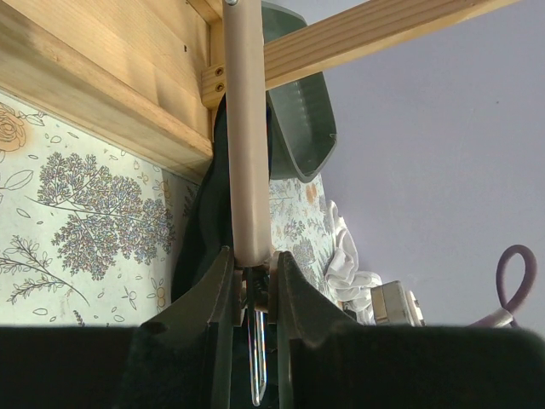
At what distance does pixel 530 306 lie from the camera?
736 millimetres

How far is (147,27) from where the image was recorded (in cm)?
34.7

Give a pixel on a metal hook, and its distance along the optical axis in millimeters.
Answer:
(258,367), 133 millimeters

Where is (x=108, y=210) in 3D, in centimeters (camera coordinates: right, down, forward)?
(-12.3, 0.4, 27.0)

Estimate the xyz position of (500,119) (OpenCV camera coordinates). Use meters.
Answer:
(0.468, -0.174, 0.761)

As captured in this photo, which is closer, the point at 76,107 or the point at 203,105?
the point at 76,107

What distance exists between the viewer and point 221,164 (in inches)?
13.06

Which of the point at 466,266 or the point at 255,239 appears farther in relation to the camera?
the point at 466,266

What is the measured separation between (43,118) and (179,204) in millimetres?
142

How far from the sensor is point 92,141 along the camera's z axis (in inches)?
10.57

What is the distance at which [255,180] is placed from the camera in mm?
129

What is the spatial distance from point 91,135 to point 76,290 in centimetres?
11.4

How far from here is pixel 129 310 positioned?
270 mm

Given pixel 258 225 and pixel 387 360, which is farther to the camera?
pixel 258 225

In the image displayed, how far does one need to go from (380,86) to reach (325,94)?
0.174 metres

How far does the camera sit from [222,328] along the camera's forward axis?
3.04 inches

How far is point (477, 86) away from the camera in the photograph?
77.9 centimetres

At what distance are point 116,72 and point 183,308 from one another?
27.3cm
